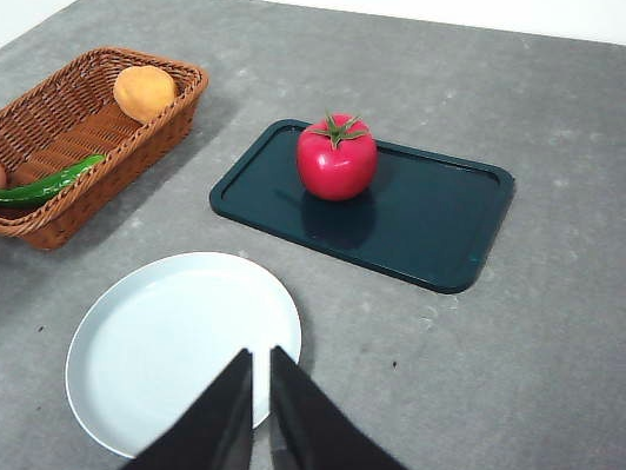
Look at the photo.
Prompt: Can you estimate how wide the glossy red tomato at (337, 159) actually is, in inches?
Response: About 3.0 in, judging by the image.

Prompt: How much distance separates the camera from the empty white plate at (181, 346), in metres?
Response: About 0.427 m.

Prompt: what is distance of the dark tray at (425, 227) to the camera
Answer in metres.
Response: The depth is 0.479 m.

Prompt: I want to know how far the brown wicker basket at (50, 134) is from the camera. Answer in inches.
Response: The camera is 25.1 in from the brown wicker basket at (50, 134).

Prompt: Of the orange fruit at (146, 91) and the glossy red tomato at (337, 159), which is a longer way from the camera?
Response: The orange fruit, it's more distant.

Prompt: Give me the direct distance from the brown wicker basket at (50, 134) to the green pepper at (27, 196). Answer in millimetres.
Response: Roughly 138 mm in a straight line.

